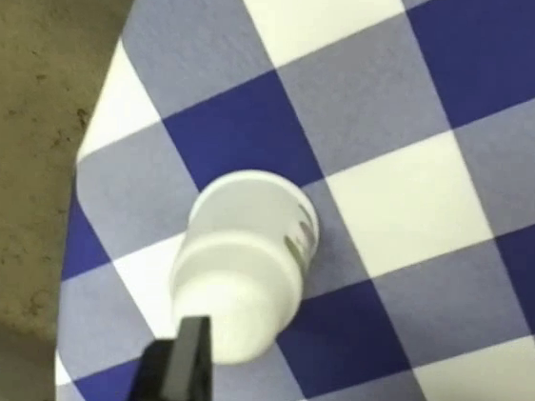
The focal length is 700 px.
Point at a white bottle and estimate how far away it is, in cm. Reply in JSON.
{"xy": [244, 258], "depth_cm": 20.3}
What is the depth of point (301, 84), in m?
0.233
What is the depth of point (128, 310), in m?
0.280
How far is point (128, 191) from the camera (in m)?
0.259
